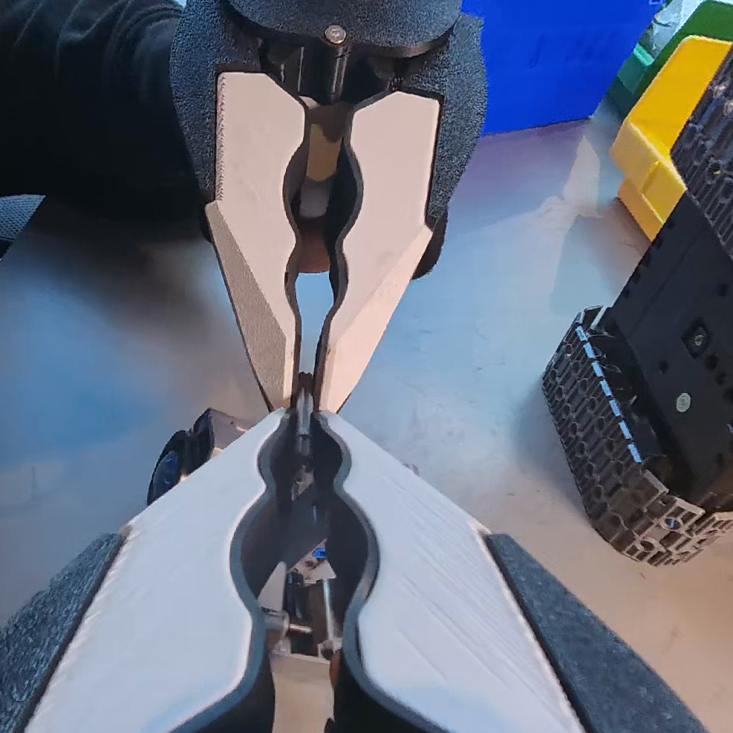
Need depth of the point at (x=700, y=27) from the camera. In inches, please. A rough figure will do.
23 inches
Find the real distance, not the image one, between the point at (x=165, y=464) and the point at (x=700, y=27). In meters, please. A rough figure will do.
0.61 meters
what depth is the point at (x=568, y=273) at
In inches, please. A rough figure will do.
16 inches
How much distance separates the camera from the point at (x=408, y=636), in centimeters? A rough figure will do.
7 centimeters
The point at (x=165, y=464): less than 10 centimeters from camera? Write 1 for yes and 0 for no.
0
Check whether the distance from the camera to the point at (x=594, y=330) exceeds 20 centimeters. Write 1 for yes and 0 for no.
1
